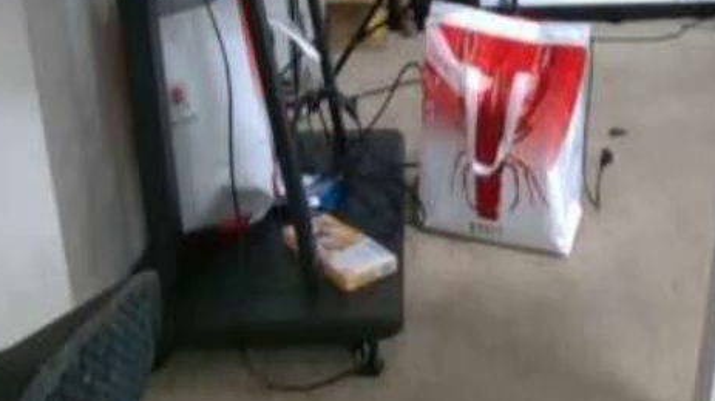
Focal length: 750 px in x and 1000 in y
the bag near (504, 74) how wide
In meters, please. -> Probably around 0.27 m.
